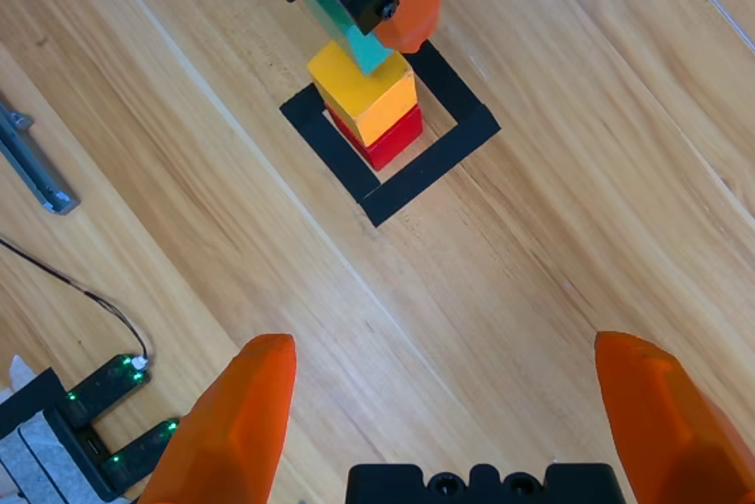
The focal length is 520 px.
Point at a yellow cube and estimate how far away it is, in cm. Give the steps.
Location: (370, 104)
Edge pixels: (330, 43), (400, 118)
Span in pixels = √((400 − 330)² + (118 − 43)²) = 103 px
Physical span ≈ 5.2 cm
Depth = focal length × physical span / span in pixels = 520 × 5.2 / 103 = 26.3 cm
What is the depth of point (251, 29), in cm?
33.9
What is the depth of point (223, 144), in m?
0.340
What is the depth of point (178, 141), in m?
0.341
